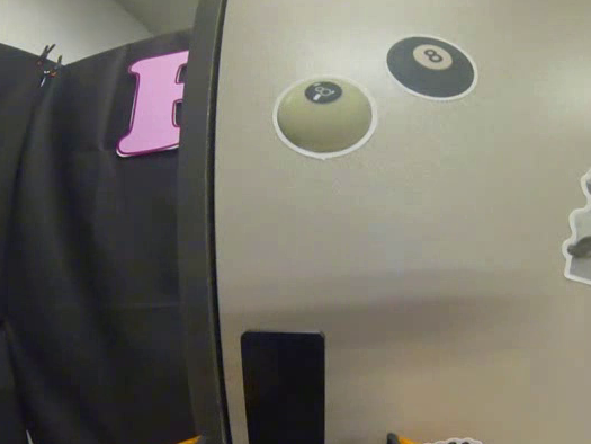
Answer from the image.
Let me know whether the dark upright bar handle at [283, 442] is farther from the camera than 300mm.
nope

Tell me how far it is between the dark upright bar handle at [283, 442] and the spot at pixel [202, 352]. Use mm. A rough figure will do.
64mm

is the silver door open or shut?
looks shut

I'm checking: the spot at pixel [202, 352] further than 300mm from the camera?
nope

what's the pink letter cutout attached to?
the black cloth

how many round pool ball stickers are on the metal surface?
There are two round pool ball stickers.

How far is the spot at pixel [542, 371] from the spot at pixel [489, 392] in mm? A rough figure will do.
30mm

